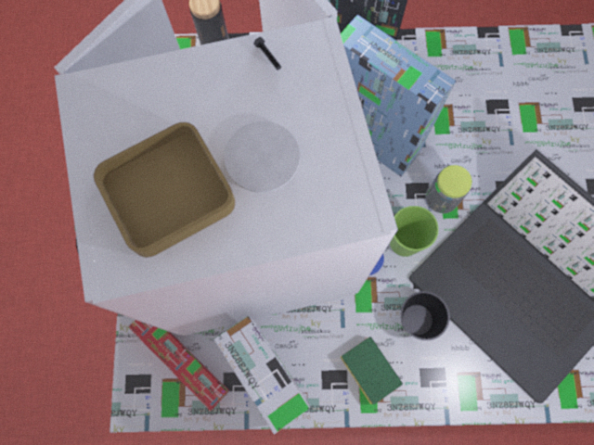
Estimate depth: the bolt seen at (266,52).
683mm
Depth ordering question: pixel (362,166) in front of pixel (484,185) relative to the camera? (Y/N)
Y
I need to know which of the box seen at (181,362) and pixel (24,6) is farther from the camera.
Pixel (24,6)
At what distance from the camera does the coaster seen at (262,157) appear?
653mm
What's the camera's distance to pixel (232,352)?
864mm
